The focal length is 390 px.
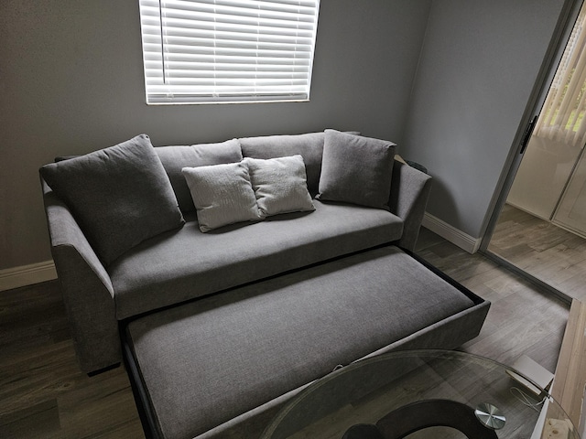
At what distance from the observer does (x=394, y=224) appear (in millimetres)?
2447

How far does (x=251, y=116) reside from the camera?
2633 mm

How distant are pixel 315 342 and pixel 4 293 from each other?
6.03 feet

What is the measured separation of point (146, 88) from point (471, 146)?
2.29m

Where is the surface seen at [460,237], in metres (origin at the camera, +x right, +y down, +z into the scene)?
(1.34, 0.14, 3.08)

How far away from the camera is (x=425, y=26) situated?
3.04 meters

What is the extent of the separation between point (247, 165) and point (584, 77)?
210 centimetres

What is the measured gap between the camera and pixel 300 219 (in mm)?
2320

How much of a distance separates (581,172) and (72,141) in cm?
308

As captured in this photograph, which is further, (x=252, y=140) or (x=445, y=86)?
(x=445, y=86)

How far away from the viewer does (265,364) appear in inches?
58.2

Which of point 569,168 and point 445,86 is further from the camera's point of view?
point 445,86

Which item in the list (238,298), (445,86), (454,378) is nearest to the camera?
(454,378)

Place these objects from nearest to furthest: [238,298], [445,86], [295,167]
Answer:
[238,298] → [295,167] → [445,86]

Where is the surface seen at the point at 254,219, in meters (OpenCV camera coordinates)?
(-0.23, 0.00, 2.23)

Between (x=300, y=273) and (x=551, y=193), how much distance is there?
1.88 metres

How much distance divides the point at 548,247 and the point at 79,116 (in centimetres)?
320

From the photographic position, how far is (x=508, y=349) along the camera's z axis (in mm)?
2117

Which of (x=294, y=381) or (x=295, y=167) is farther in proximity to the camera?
(x=295, y=167)

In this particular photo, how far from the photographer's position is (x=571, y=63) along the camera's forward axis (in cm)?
237

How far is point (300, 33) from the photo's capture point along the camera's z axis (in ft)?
8.56

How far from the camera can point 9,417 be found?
1.55 metres

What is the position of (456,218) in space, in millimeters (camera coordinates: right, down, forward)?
(1316, -11, 3102)
